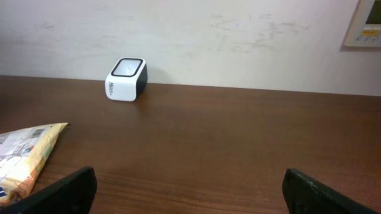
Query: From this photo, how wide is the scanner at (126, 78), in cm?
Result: 11.9 cm, roughly.
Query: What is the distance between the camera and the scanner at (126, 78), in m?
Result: The camera is 0.515 m from the scanner at (126, 78).
